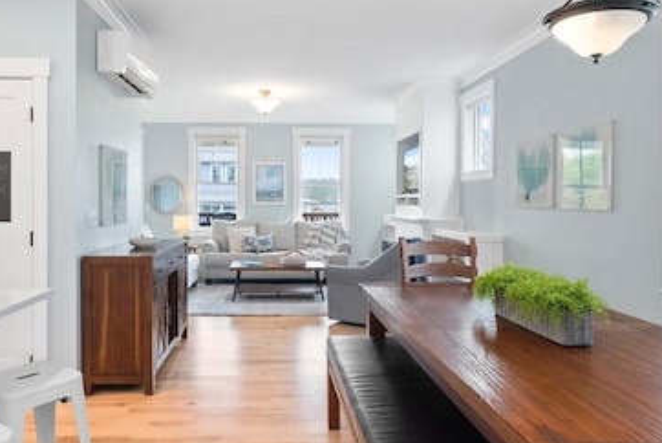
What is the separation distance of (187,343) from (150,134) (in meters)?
5.00

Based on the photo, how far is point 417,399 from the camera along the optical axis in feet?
6.41

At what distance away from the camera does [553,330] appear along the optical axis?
1.81 metres

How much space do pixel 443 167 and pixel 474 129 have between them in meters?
0.54

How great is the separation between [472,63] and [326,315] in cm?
304

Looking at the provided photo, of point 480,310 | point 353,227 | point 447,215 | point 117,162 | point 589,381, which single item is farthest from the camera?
point 353,227

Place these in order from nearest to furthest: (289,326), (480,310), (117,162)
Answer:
(480,310) → (117,162) → (289,326)

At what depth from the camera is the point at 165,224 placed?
28.1 ft

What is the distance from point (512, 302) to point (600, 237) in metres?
2.10

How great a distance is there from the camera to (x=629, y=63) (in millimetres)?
3405

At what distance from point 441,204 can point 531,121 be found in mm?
1754

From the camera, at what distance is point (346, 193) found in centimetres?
892

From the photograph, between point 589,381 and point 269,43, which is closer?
point 589,381

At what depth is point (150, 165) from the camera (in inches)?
337

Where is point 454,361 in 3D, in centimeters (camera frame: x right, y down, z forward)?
(35, 40, 154)

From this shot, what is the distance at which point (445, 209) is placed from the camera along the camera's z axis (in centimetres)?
621

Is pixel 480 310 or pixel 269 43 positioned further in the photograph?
pixel 269 43

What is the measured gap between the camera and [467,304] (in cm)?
239

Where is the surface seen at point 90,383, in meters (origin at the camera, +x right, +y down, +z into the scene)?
(-1.58, 1.06, 3.32)

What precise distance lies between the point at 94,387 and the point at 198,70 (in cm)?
352

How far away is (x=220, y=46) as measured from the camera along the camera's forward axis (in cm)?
473

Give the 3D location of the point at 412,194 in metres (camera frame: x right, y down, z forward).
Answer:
(1.03, -0.35, 6.94)
